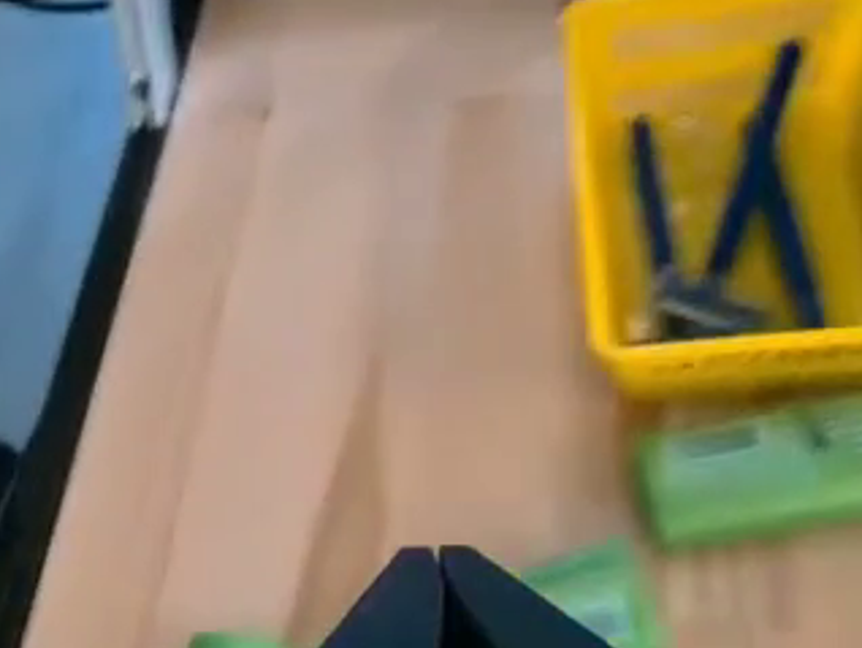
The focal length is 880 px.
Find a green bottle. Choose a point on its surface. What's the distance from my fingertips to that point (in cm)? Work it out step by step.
Where the fingertips would meet: at (450, 574), depth ≈ 10.9 cm
Green bottle: at (830, 462), depth ≈ 26.1 cm
Ahead = object depth - fingertip depth = 26.1 - 10.9 = 15.2 cm
Right of the fingertips ≈ 12.8 cm
Down from the fingertips ≈ -0.7 cm
Distance = √(ahead² + right² + down²) = √(15.2² + 12.8² + (-0.7)²) = 19.9 cm
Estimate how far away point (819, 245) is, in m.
0.316
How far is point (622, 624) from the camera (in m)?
0.256
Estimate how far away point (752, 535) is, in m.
0.273
